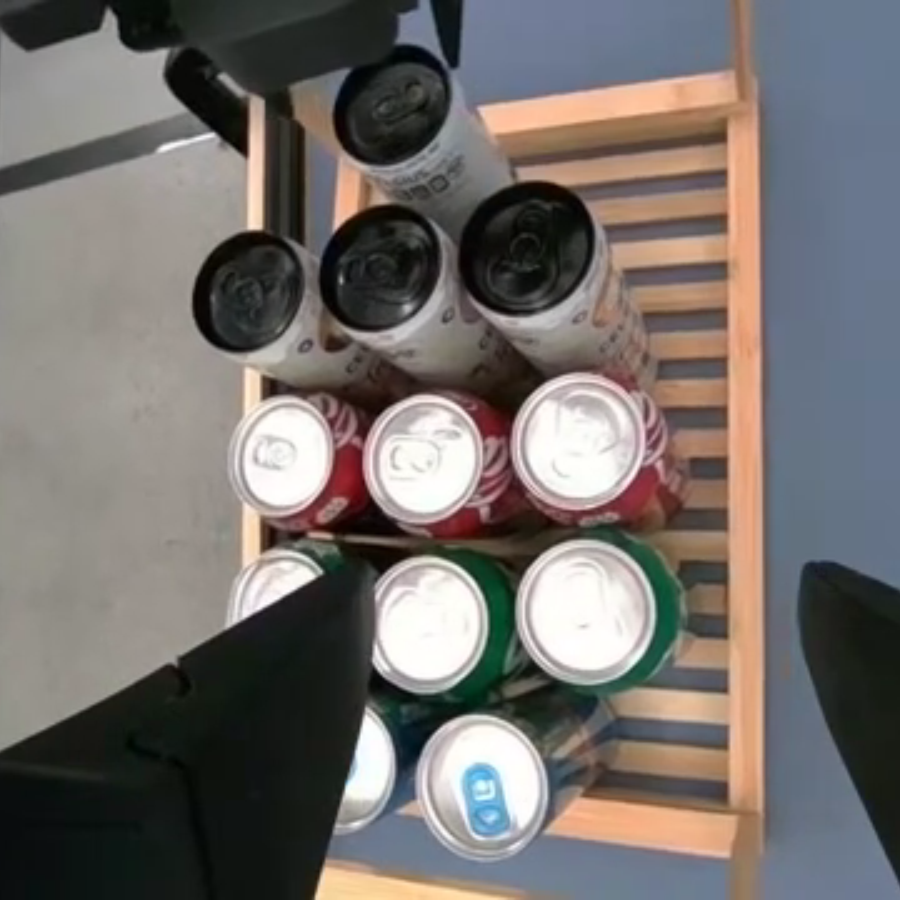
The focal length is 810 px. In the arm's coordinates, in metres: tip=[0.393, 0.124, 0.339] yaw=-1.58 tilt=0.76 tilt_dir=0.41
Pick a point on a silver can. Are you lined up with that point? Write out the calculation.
Silver can: pixel (396, 298)
Where the gripper would land if it went straight down: (775, 696)
Gap right in the picture ≈ -0.115 m
Gap up in the picture ≈ 0.146 m
Picture right, in the arm's axes = (cos(yaw), sin(yaw)) = (cos(-1.58), sin(-1.58)) = (-0.009, -1.000)
Picture up, in the arm's axes = (-sin(yaw), cos(yaw)) = (1.000, -0.009)
Move = gap right * picture right + gap up * picture up = -0.115 * (-0.009, -1.000) + 0.146 * (1.000, -0.009) = (0.147, 0.114) m
Goal = tip + move = (0.393, 0.124) + (0.147, 0.114) = (0.540, 0.238) m
Distance to move = sqrt(0.147^2 + 0.114^2) = 0.186 m
Lined up (within 0.02 m)? 0.186 >= 0.02, so no
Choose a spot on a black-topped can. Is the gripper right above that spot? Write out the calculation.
Black-topped can: pixel (413, 136)
Where the gripper would land if it went straight down: (775, 696)
Gap right in the picture ≈ -0.100 m
Gap up in the picture ≈ 0.206 m
Picture right, in the arm's axes = (cos(yaw), sin(yaw)) = (cos(-1.58), sin(-1.58)) = (-0.009, -1.000)
Picture up, in the arm's axes = (-sin(yaw), cos(yaw)) = (1.000, -0.009)
Move = gap right * picture right + gap up * picture up = -0.100 * (-0.009, -1.000) + 0.206 * (1.000, -0.009) = (0.207, 0.098) m
Goal = tip + move = (0.393, 0.124) + (0.207, 0.098) = (0.600, 0.222) m
Distance to move = sqrt(0.207^2 + 0.098^2) = 0.229 m
Lined up (within 0.02 m)? 0.229 >= 0.02, so no
